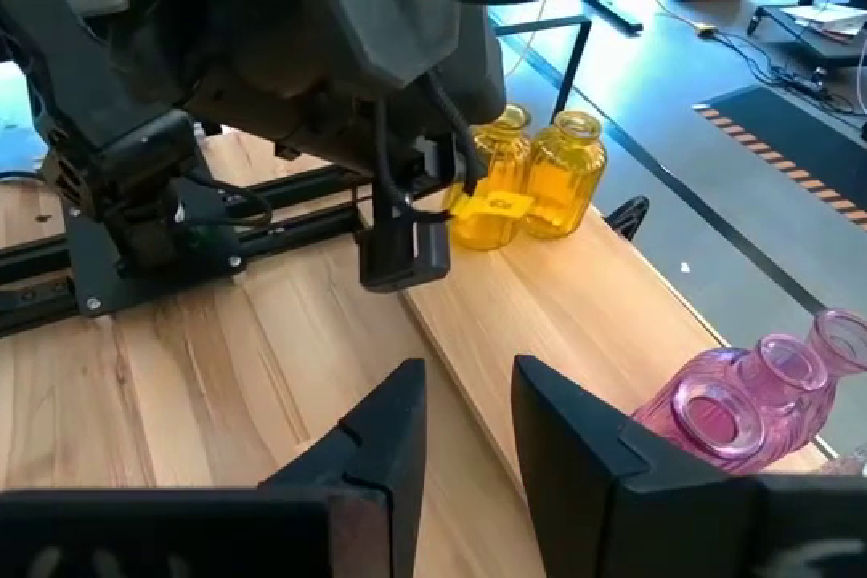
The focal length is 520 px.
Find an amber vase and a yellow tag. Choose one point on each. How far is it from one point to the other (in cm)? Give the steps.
Amber vase: pixel (565, 154), depth ≈ 38.7 cm
Yellow tag: pixel (501, 203), depth ≈ 39.9 cm
Offset in the image plane ≈ 5.7 cm
Depth offset = 39.9 - 38.7 = 1.2 cm
Straight-line distance = √(offset in the image plane² + depth offset²) = √(5.7² + 1.2²) = 5.8 cm
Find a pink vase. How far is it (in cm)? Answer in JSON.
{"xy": [723, 410], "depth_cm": 19.7}
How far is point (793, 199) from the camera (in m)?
1.920
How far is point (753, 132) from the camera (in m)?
2.174
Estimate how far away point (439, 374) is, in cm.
40.3
